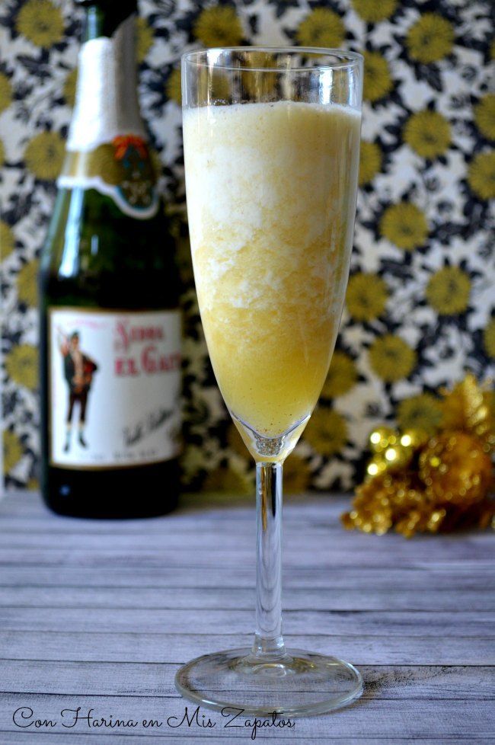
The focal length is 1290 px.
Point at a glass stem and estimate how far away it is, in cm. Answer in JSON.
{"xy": [268, 562], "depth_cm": 46.6}
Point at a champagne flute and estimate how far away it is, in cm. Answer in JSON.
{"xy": [272, 308], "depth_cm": 44.7}
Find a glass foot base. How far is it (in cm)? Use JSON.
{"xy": [269, 682], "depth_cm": 45.9}
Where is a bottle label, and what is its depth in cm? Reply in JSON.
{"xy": [110, 126], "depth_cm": 66.3}
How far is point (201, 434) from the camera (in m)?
0.728
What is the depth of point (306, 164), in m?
0.442
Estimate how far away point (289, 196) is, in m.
0.441
